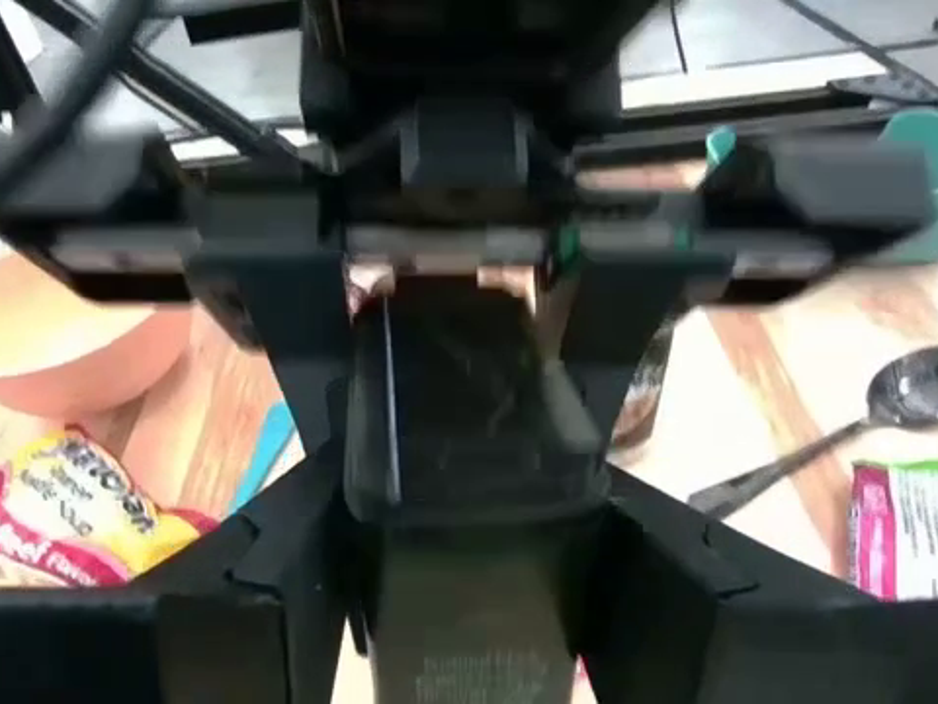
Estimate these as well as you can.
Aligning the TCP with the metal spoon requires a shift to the right.
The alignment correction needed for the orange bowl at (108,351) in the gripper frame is 160 mm left and 59 mm down.
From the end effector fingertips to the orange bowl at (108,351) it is 274 mm.
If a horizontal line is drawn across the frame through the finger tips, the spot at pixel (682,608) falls below it.
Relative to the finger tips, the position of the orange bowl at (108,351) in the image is higher.
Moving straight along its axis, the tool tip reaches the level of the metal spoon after 185 mm.
